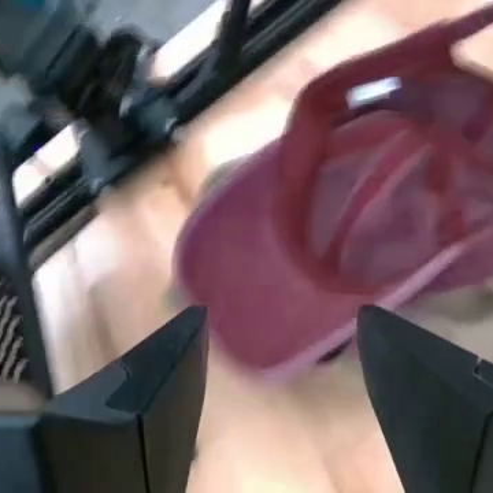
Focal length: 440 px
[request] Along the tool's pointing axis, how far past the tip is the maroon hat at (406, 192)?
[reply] 7.1 inches
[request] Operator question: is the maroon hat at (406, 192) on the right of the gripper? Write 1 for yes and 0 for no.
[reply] 1
